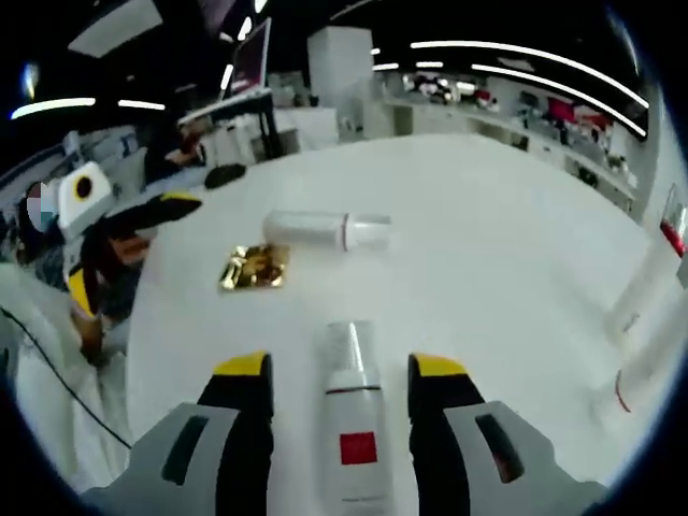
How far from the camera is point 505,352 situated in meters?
0.12

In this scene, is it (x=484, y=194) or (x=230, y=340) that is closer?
(x=230, y=340)

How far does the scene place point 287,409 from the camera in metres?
0.11

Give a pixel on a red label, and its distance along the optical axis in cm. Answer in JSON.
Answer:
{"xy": [359, 448], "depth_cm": 7.0}

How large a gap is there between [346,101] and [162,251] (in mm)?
4327

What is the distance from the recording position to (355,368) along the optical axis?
0.344 ft

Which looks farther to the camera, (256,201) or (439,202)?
(256,201)

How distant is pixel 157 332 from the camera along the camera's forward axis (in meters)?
0.15

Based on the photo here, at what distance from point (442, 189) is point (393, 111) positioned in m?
3.60

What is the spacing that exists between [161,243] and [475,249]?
0.41 m

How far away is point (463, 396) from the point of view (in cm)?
6.1

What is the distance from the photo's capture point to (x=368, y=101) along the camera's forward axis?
3.08m

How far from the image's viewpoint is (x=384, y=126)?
3.18 meters

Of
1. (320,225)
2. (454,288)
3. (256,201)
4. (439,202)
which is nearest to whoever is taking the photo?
(454,288)

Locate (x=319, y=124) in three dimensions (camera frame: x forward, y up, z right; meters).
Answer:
(1.727, 1.148, -0.192)

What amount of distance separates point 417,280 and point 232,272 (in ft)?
0.56

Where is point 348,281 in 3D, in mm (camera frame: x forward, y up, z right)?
(188, -20, 5)

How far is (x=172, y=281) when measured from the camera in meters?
0.20
